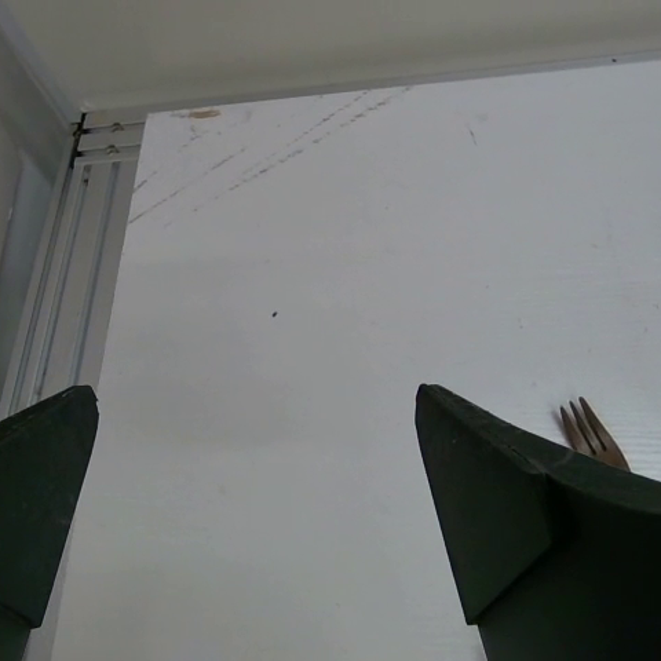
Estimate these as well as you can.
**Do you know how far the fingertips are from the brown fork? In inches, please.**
10.8in.

